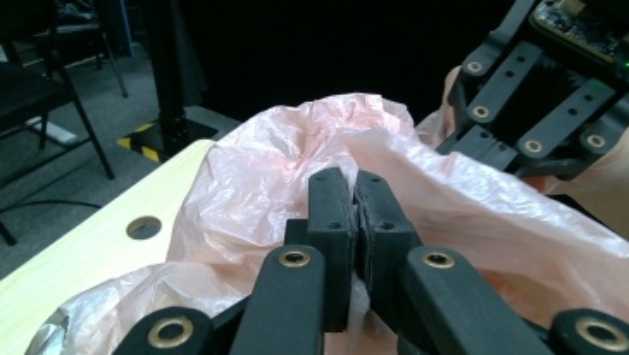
| camera depth of point (12, 228) | 1.30 m |
| sensor-to-point (524, 50) distance | 0.14 m |
| range to point (78, 126) | 1.80 m |
| distance between point (12, 228) and point (78, 126) | 0.66 m |
| measured depth of point (155, 104) | 2.08 m |
| point (507, 240)/point (622, 107) farther from lens | point (622, 107) |
